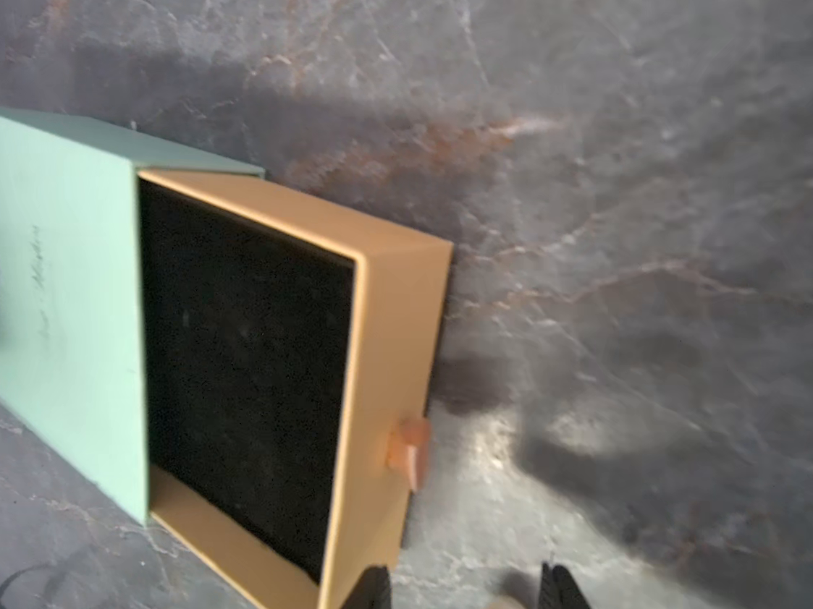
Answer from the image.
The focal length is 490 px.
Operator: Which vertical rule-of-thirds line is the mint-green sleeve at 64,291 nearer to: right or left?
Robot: Left.
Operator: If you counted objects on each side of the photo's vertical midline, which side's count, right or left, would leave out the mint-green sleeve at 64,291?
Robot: Right.
